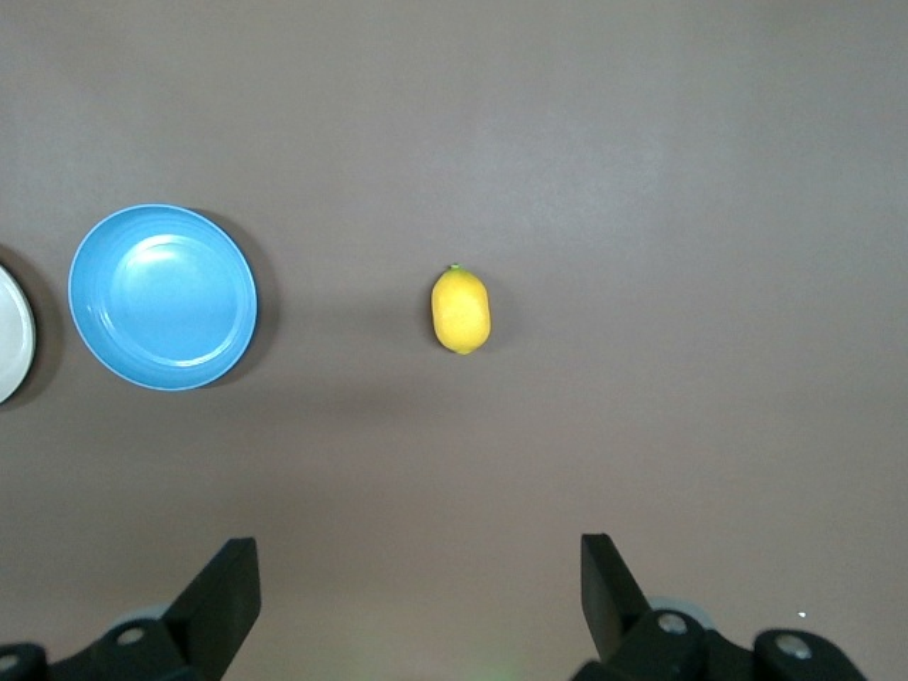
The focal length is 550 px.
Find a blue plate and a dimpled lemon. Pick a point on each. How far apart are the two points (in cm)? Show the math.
Blue plate: pixel (162, 287), depth ≈ 58.8 cm
Dimpled lemon: pixel (461, 318), depth ≈ 53.7 cm
Offset in the image plane ≈ 32.4 cm
Depth offset = 58.8 - 53.7 = 5.1 cm
Distance = sqrt(offset in the image plane^2 + depth offset^2) = sqrt(32.4^2 + 5.1^2) = 32.8 cm
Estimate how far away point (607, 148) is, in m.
0.57
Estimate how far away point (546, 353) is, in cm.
61.0
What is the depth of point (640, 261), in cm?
59.1
